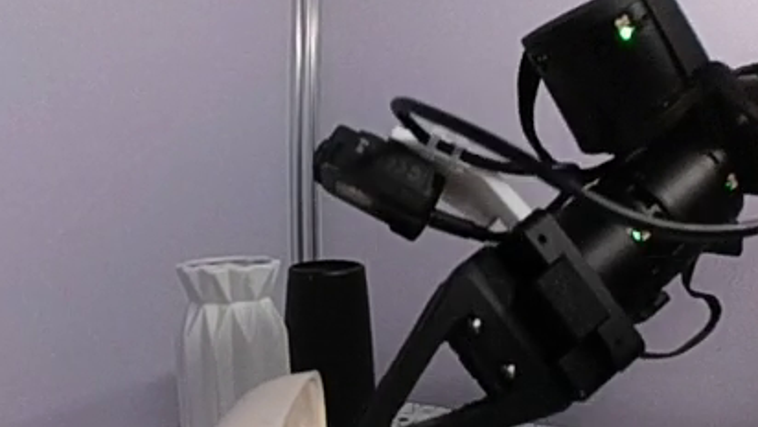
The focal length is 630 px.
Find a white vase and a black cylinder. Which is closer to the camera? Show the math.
White vase: pixel (230, 345), depth ≈ 39.2 cm
Black cylinder: pixel (328, 317), depth ≈ 55.7 cm
Depths: 39.2 < 55.7
Answer: white vase
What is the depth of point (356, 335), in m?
0.570
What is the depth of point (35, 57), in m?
0.498
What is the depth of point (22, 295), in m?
0.522
